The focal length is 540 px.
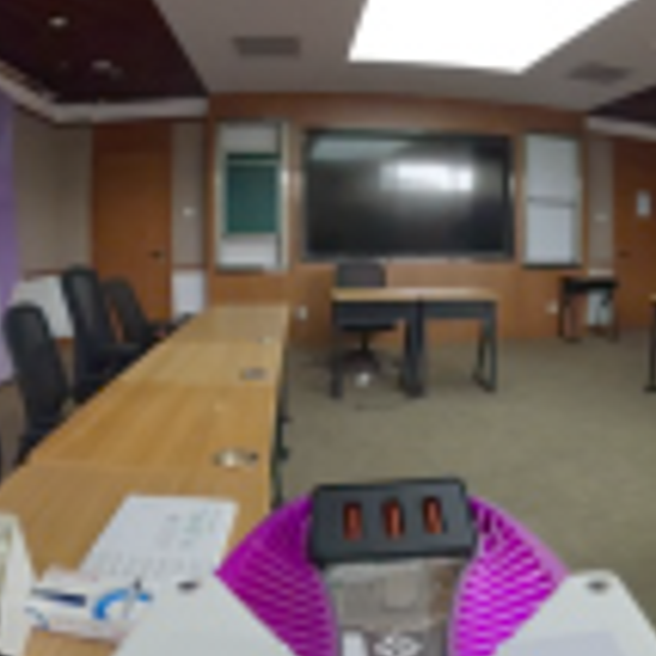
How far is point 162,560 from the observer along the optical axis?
24.78 inches

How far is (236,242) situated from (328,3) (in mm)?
2895

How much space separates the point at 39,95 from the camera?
167.43 inches

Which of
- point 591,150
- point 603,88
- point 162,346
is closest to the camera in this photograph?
point 162,346

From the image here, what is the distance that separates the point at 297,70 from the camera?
173.83 inches

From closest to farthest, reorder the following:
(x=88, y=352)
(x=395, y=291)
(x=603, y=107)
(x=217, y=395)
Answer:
(x=217, y=395) < (x=88, y=352) < (x=395, y=291) < (x=603, y=107)

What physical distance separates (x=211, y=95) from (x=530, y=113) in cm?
349.6

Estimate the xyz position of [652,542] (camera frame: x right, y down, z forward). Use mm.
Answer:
(1215, 865, 1671)

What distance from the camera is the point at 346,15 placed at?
3114mm

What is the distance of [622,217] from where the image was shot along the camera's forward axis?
18.820 ft

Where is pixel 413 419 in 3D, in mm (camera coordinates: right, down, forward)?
(534, 588, 3348)

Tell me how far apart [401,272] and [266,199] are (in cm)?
160.0

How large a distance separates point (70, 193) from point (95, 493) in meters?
5.24

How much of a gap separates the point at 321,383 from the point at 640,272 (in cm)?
440.3

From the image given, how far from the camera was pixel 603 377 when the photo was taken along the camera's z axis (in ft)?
13.28

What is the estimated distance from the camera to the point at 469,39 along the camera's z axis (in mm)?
3404

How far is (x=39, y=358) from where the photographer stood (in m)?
1.71

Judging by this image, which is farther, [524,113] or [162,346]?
[524,113]

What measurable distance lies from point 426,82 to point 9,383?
471.8 cm

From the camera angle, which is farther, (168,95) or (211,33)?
(168,95)

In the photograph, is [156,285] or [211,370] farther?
[156,285]

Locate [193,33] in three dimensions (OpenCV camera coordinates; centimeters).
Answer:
(-103.4, -207.9, 336.8)

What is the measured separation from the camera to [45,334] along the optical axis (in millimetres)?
1860
